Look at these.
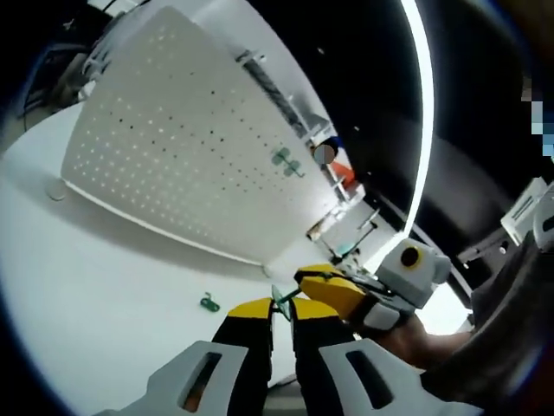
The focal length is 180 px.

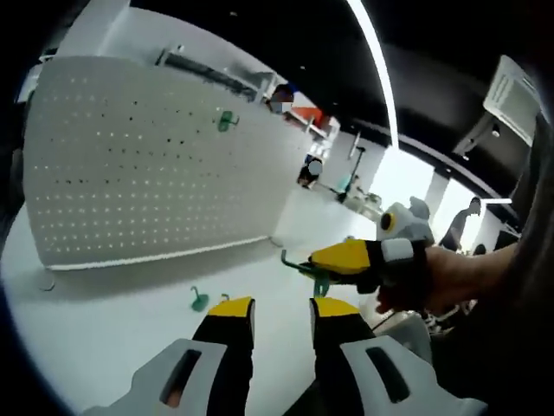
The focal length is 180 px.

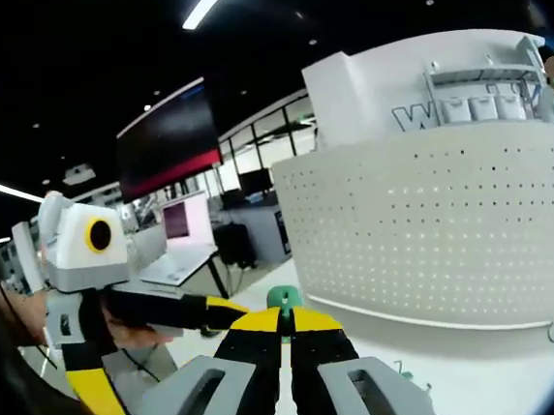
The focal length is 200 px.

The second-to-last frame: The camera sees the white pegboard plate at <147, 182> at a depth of 26cm.
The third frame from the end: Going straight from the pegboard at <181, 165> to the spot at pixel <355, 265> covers 411cm.
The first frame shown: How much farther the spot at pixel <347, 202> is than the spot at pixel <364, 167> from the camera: 79cm.
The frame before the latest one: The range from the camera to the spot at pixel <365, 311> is 43cm.
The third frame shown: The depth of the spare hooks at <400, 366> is 22cm.
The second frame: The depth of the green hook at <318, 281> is 15cm.
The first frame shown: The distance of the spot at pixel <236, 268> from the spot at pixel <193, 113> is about 43cm.
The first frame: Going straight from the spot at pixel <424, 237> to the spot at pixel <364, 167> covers 260cm.
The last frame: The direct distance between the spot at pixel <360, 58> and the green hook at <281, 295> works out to 318cm.
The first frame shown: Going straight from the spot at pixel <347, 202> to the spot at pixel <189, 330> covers 504cm.
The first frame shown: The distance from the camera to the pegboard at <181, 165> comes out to 30cm.
